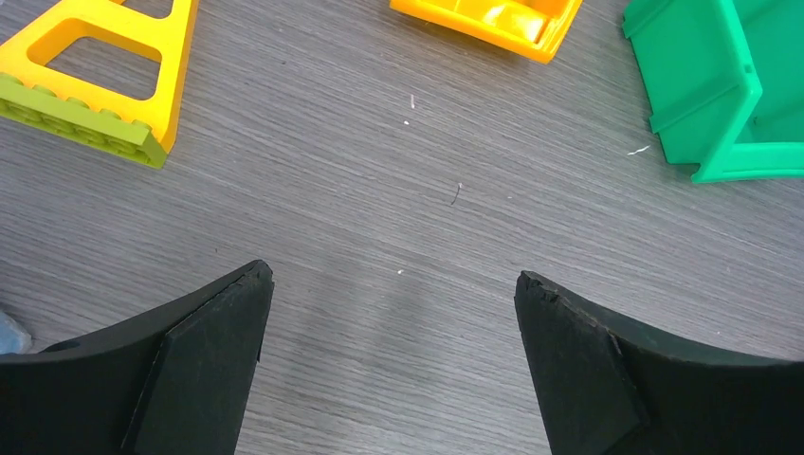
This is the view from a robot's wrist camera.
(1) Is the orange bin at column 523, row 26 less or more of a hazard to an arm working on the left side of the view than to one on the right?
Solution: Less
(2) Suppose the orange bin at column 523, row 26 gets flicked horizontally so it leaves the picture as soon as possible. Does it go right or left?
Solution: Right
